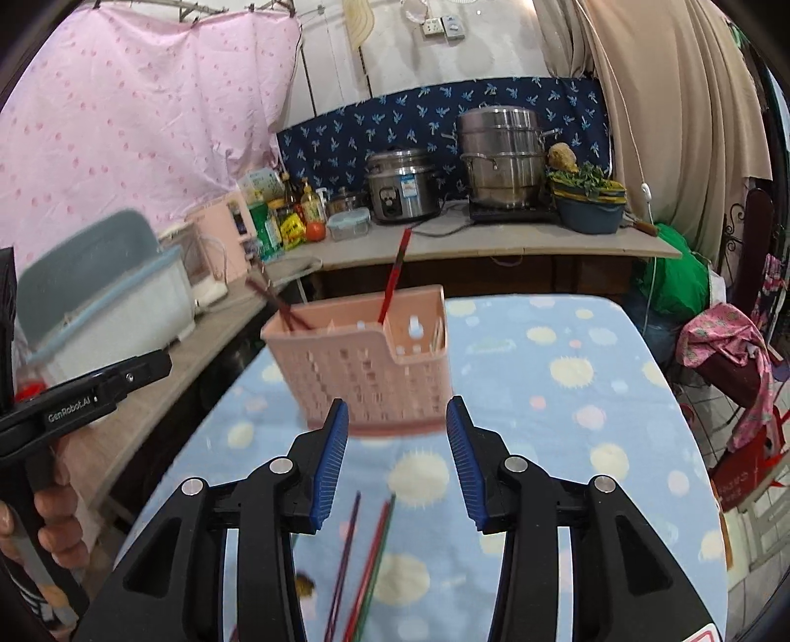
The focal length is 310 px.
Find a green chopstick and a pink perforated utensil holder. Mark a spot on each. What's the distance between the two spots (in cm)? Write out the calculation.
Green chopstick: at (379, 553), depth: about 21.8 cm
Pink perforated utensil holder: at (385, 371), depth: about 28.6 cm
Difference across the image: about 15.9 cm
Depth difference = 28.6 - 21.8 = 6.8 cm
Straight-line distance = sqrt(difference across the image^2 + depth difference^2) = sqrt(15.9^2 + 6.8^2) = 17.3 cm
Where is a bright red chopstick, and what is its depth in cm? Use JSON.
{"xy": [388, 506], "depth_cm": 26.0}
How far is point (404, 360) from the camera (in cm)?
28.0
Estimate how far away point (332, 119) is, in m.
1.067
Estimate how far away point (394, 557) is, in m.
0.214
